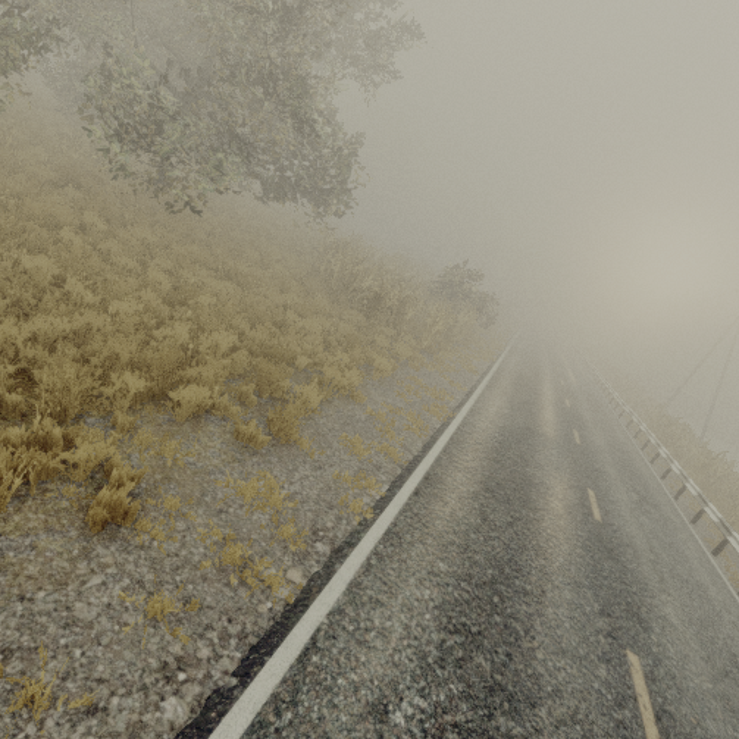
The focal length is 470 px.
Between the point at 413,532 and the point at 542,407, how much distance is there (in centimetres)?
1304

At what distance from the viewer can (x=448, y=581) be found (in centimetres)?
588

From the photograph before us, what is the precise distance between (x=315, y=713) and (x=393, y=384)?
29.5 ft

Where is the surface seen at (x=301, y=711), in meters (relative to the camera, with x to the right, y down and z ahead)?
(-0.51, 2.59, 3.67)

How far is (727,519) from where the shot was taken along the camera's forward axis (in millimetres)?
16677

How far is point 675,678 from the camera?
6.38 m

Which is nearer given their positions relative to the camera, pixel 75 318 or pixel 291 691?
pixel 291 691

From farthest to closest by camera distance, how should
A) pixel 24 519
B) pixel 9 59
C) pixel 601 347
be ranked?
1. pixel 601 347
2. pixel 9 59
3. pixel 24 519

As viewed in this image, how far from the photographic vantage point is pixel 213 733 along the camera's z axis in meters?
3.28

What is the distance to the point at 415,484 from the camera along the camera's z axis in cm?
778

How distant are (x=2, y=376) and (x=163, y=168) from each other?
963 centimetres

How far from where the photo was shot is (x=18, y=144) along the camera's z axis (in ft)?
45.3

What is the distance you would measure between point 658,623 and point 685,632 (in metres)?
0.64

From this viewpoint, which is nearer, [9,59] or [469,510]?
[469,510]

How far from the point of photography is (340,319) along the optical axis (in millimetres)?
16026

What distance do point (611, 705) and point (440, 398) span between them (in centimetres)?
833

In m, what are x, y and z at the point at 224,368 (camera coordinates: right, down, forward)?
(-2.48, -0.04, 8.09)

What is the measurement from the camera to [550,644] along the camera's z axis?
18.7ft

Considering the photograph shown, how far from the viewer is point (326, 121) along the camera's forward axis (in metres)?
17.6

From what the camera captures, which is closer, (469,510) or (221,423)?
(221,423)

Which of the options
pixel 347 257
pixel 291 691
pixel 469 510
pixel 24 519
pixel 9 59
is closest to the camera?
pixel 291 691

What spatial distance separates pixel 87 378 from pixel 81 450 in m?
1.54

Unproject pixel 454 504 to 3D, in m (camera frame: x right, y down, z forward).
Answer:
(1.40, 2.20, 7.73)
